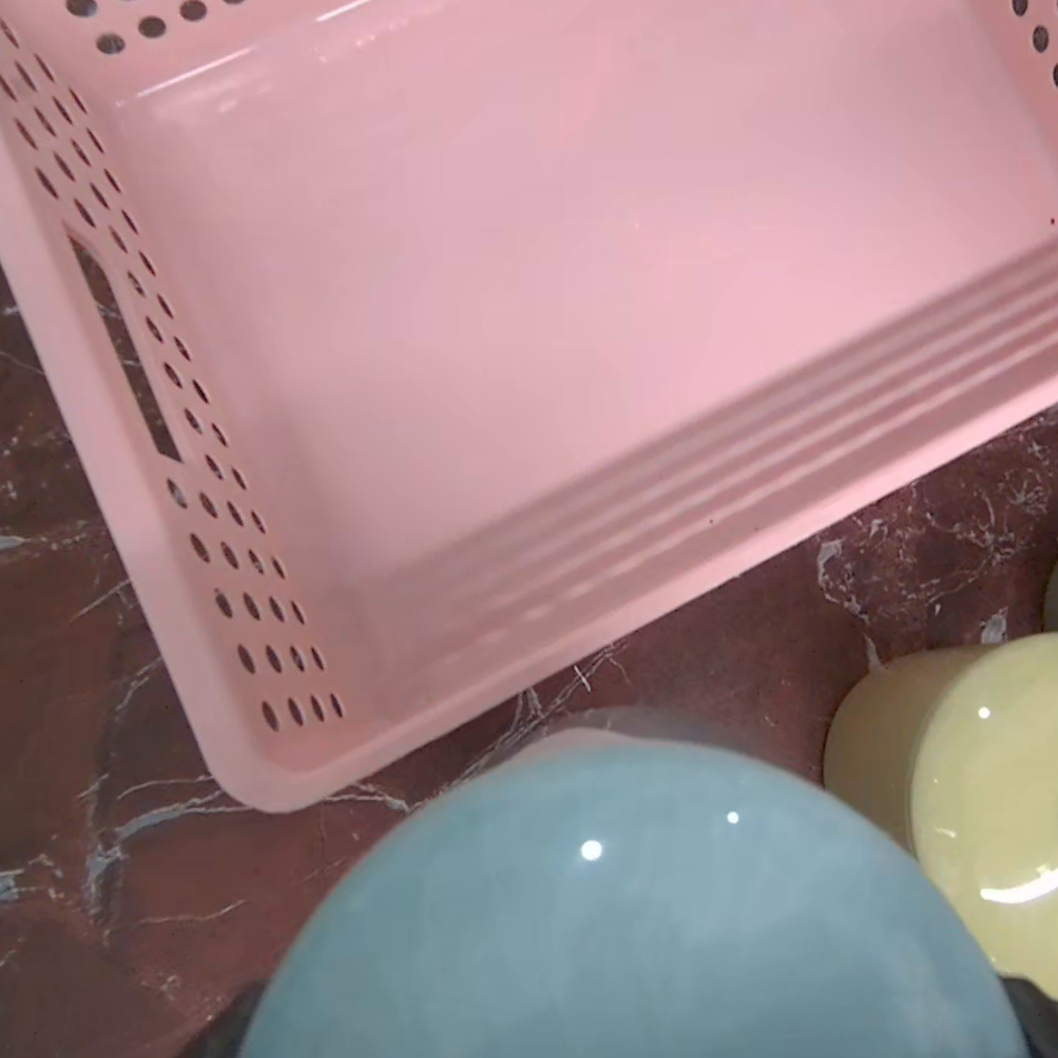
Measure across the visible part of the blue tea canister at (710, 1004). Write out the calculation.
Actual span ~ 7.2 cm
Edges: (261, 1004), (1008, 1004)
Span in pixels = 1008 - 261 = 747 px
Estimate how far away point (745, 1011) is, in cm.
7.2
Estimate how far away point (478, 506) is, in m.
0.279
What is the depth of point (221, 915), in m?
0.260
